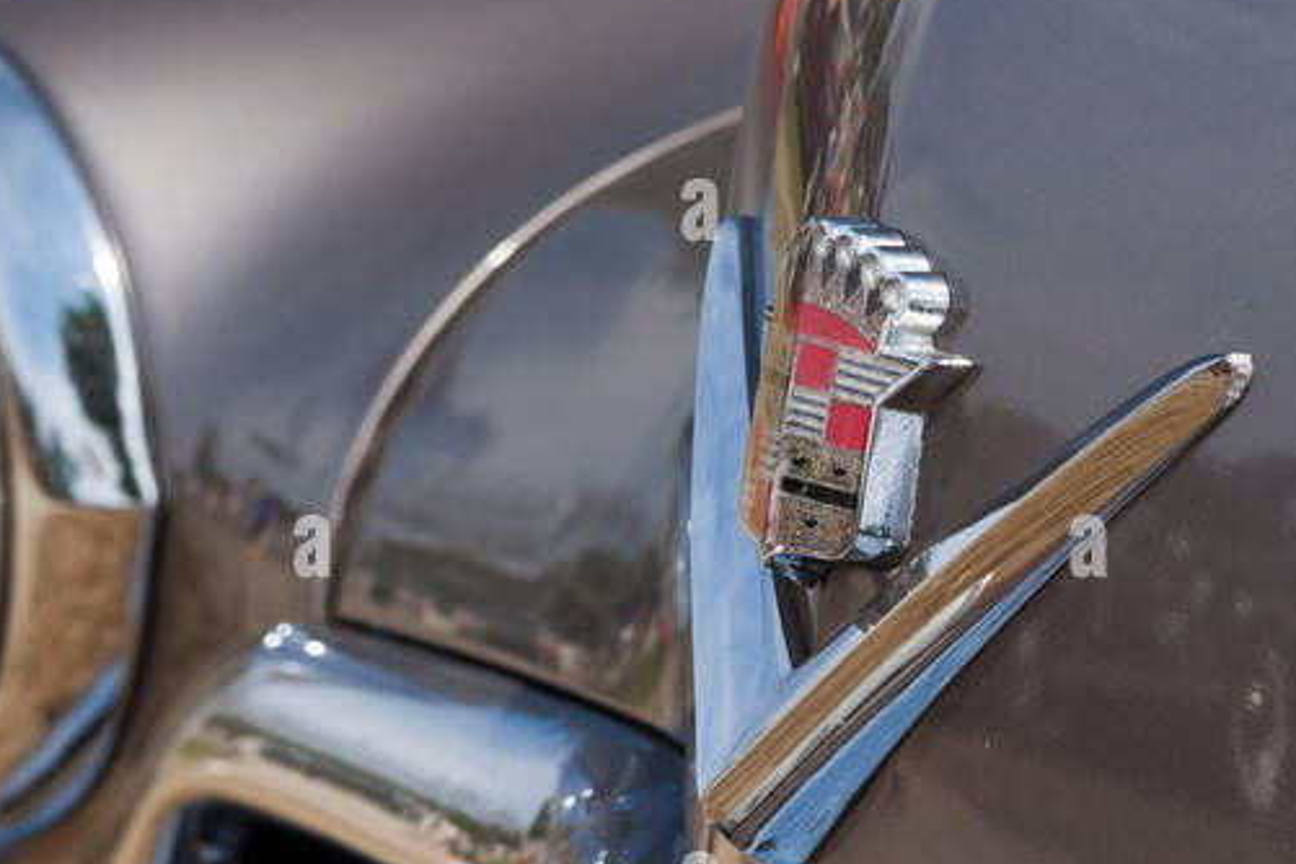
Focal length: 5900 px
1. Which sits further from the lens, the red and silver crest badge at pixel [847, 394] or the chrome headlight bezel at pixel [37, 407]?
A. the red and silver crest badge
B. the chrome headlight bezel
B
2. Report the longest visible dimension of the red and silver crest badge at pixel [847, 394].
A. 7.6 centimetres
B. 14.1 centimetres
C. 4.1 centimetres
A
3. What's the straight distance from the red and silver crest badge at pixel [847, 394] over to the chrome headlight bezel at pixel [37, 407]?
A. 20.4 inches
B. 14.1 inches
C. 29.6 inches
B
